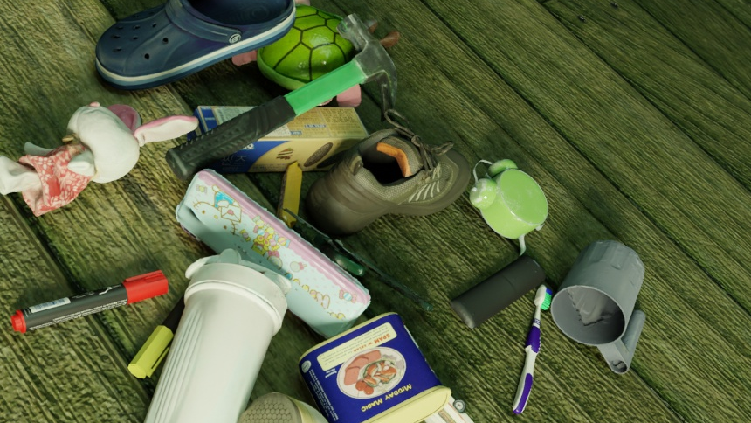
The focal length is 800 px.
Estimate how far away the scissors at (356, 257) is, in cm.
80.8
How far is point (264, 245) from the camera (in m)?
0.769
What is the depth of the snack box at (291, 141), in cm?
93.4
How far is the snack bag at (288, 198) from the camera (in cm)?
90.2
